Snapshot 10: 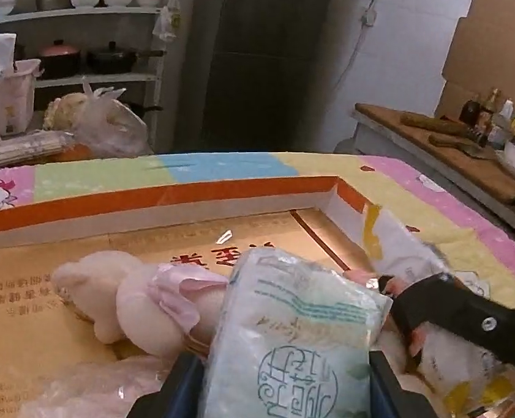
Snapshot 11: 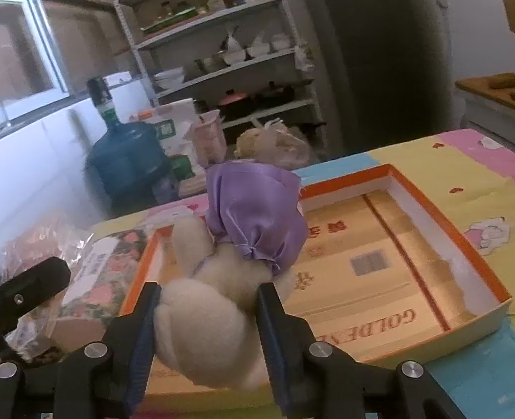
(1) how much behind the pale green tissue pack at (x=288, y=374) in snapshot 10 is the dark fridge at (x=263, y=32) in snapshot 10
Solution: ~158.7 centimeters
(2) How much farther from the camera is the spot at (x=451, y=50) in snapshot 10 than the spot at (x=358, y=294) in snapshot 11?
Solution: 109.8 centimeters
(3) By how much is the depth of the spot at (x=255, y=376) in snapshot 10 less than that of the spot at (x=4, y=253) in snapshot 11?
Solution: 3.7 centimeters
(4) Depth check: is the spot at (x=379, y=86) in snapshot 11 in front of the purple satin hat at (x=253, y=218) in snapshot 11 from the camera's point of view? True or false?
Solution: False
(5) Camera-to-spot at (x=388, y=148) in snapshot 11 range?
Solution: ~46.1 centimeters
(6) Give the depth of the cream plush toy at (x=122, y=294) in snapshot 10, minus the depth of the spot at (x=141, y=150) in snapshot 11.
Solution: -83.3 centimeters
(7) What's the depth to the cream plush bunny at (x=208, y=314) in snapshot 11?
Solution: ~10.0 centimeters
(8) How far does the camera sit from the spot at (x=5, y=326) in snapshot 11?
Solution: ~9.2 centimeters
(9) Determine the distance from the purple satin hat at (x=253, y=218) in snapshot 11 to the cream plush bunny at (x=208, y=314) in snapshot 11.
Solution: ~3.9 centimeters
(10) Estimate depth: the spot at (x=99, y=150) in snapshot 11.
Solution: ~95.7 centimeters
